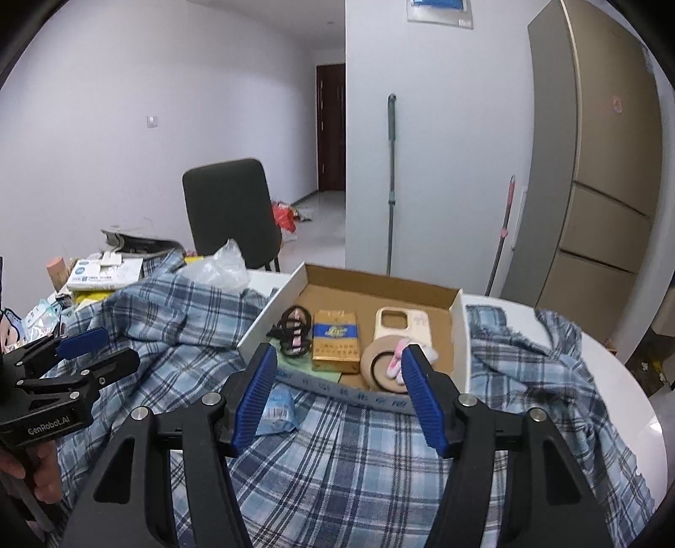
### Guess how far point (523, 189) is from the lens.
Roughly 98.2 centimeters.

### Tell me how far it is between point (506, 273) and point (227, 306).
My estimate is 143.2 centimeters.

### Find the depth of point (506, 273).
123.7 centimeters.

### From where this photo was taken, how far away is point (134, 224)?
About 127.7 centimeters from the camera.

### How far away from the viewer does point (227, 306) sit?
32.9 centimeters.

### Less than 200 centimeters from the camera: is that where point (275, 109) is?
no

